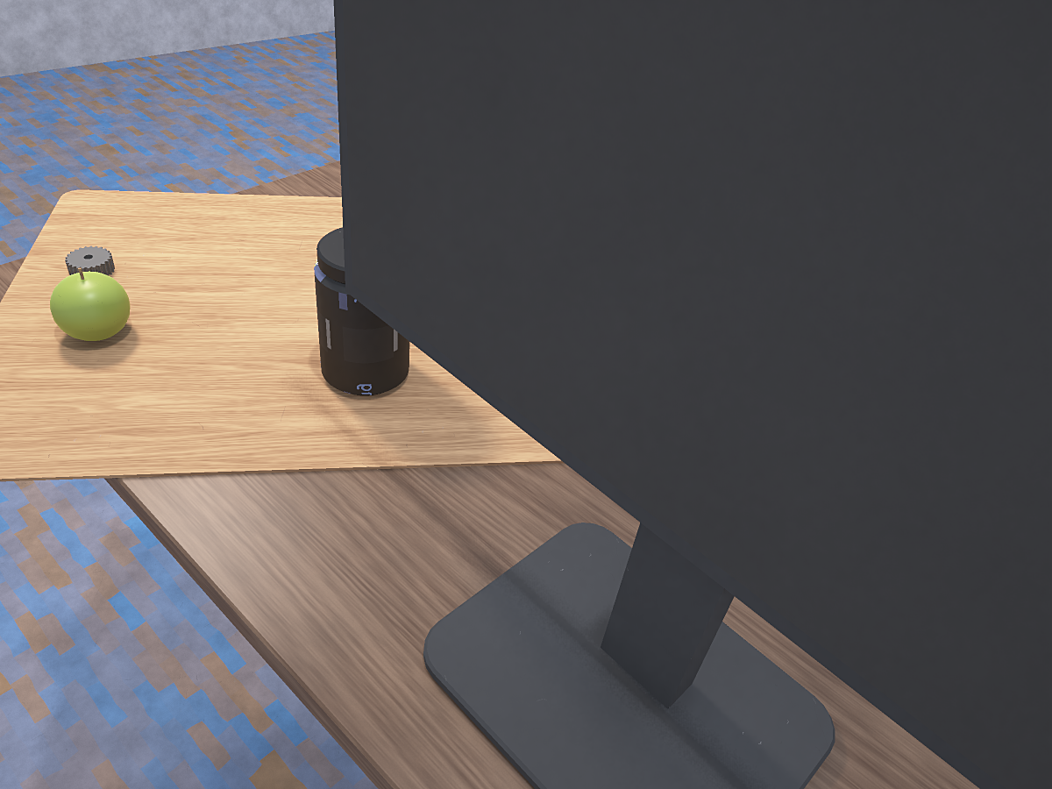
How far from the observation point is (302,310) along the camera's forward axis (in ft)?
2.470

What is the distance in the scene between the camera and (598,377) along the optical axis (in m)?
0.391

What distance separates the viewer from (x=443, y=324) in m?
0.470

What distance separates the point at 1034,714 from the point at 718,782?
8.08 inches

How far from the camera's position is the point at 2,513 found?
159.4 centimetres

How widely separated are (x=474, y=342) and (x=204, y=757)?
1.142 metres

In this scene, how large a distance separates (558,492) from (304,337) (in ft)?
0.915

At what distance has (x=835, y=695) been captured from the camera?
20.30 inches

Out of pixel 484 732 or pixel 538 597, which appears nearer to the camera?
pixel 484 732

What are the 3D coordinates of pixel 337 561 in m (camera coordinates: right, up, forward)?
(-0.129, -0.115, 0.550)

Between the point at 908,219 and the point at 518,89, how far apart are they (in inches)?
6.94

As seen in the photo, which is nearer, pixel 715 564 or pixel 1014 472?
pixel 1014 472

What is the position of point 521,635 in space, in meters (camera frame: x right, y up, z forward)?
(-0.003, -0.154, 0.511)

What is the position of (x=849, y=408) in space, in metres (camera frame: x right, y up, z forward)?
(0.120, -0.005, 0.298)

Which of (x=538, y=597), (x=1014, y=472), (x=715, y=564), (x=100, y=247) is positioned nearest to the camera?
(x=1014, y=472)

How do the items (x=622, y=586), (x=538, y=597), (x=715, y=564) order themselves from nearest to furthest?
1. (x=715, y=564)
2. (x=622, y=586)
3. (x=538, y=597)

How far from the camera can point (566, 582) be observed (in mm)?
546

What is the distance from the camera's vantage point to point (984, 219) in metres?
0.239

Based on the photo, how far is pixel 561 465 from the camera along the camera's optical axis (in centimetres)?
64.3

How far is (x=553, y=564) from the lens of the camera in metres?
0.556

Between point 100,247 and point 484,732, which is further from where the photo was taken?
point 100,247

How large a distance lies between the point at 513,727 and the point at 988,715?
0.252 meters

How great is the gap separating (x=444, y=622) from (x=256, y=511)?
0.546 ft
